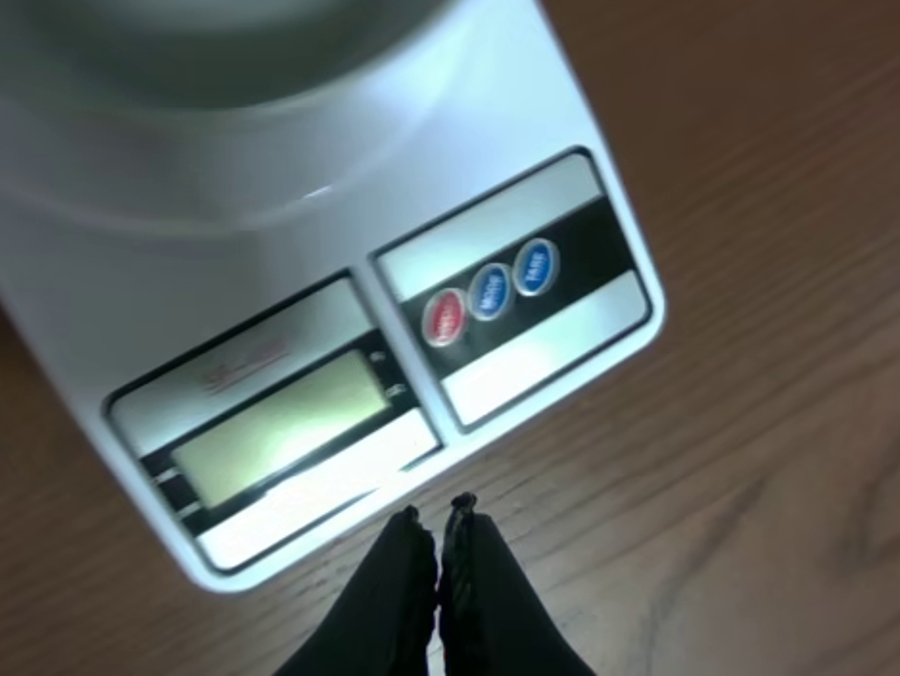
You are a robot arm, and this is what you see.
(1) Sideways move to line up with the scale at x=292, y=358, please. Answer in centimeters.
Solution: Left by 3.8 centimeters.
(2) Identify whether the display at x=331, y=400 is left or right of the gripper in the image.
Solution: Left.
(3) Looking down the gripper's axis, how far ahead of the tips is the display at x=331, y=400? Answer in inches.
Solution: 2.6 inches.
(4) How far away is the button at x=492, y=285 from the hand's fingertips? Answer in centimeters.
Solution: 8.8 centimeters.
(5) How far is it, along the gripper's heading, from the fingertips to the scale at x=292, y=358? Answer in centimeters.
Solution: 6.7 centimeters.
